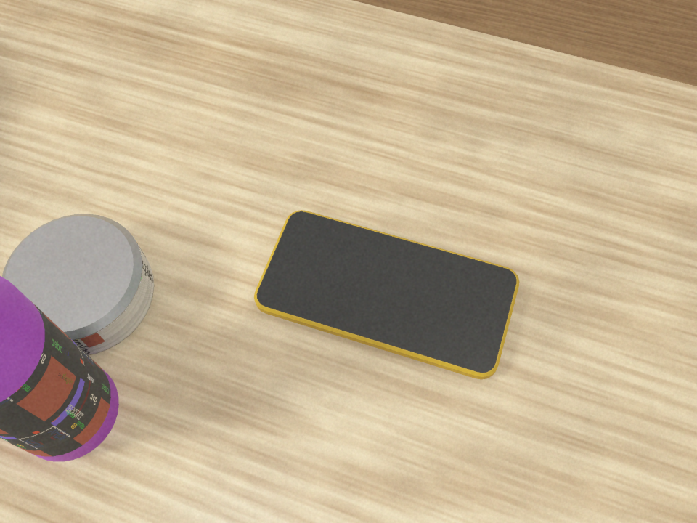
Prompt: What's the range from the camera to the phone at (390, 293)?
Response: The camera is 44.9 centimeters from the phone at (390, 293).

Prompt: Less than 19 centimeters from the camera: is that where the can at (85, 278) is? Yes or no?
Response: No

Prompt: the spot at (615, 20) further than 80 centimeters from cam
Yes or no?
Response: Yes

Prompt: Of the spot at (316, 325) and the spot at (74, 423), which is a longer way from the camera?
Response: The spot at (316, 325) is further.

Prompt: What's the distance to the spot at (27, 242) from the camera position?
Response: Close to 44.2 centimeters.

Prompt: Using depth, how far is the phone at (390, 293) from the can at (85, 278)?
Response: roughly 18.3 centimeters

